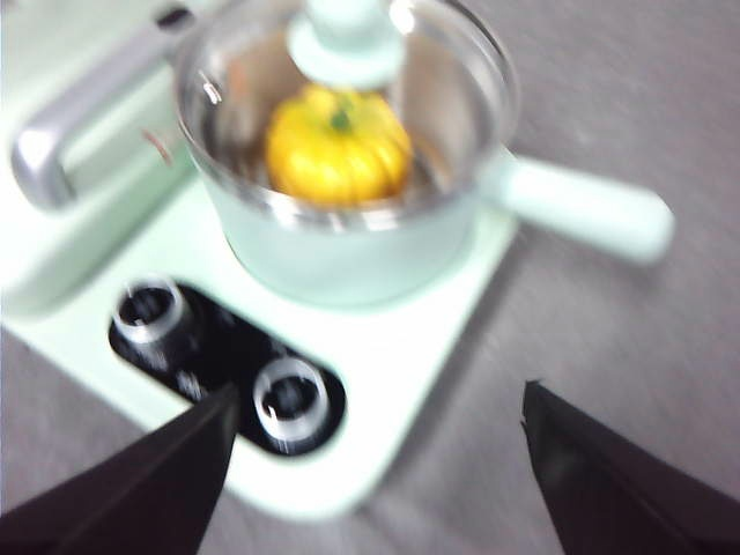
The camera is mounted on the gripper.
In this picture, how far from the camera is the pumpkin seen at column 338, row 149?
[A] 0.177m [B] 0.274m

B

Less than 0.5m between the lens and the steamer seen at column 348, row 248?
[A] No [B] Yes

B

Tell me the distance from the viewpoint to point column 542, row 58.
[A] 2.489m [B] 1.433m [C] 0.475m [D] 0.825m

C

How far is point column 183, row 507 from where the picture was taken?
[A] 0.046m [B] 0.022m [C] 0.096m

C

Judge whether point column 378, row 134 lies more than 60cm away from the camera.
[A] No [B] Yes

A

